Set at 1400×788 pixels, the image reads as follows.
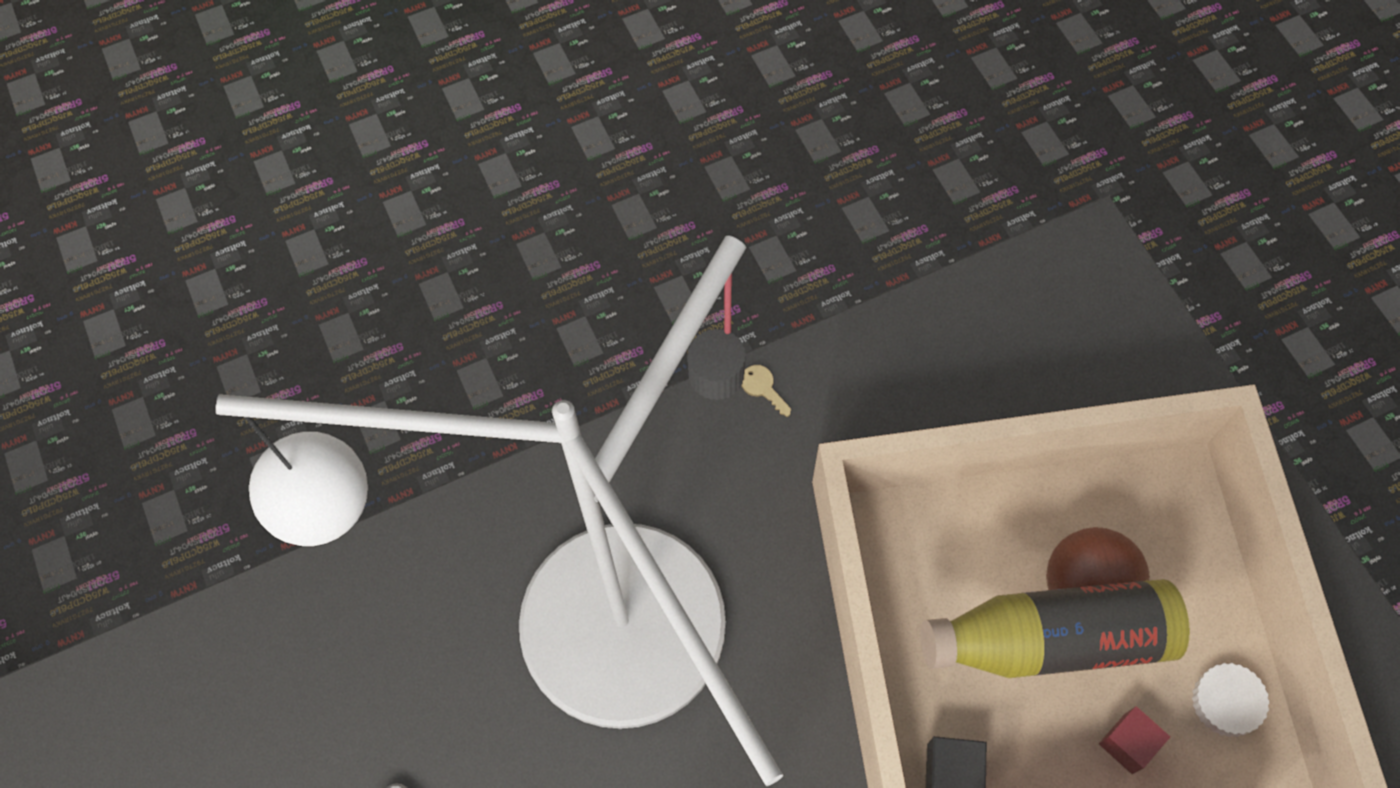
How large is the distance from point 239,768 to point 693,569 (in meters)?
0.331

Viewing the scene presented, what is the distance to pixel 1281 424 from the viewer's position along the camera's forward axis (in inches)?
75.16

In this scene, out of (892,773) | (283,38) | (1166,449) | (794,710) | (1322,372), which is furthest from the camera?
(283,38)

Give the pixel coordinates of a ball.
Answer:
(309, 489)

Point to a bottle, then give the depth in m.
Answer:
[1063, 630], 0.832 m

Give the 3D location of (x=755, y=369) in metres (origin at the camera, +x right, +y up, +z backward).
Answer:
(0.041, 0.018, -1.021)

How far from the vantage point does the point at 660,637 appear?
3.056 feet

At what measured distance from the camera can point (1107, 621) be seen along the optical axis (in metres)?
0.837

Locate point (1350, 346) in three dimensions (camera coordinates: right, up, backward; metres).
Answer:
(0.927, 0.068, -1.955)

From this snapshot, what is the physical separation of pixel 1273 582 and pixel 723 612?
368mm

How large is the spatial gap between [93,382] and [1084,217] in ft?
4.840

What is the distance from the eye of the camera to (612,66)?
85.31 inches

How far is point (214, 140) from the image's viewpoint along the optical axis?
2123 millimetres

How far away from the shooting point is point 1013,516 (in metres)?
0.973

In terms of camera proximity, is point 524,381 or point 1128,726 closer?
point 1128,726

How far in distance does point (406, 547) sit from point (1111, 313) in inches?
21.70

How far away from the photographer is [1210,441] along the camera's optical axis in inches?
38.81

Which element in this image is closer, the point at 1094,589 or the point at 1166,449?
the point at 1094,589

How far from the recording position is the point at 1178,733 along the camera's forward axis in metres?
0.911
